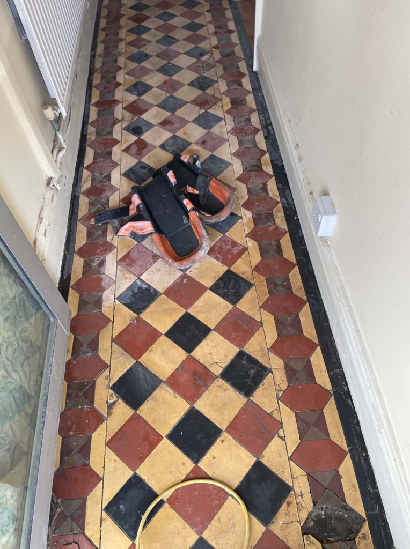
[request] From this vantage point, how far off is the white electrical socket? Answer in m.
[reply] About 1.49 metres
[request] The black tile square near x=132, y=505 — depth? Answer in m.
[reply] About 1.33 metres
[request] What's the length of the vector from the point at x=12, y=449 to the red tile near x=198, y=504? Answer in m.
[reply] About 0.45 metres
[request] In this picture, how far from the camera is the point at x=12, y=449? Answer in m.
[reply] About 1.22 metres
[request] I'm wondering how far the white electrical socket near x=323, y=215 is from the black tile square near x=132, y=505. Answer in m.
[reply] About 0.87 metres
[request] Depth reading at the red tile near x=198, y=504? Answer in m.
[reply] About 1.32 metres
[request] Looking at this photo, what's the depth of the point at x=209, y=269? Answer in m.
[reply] About 1.70 metres
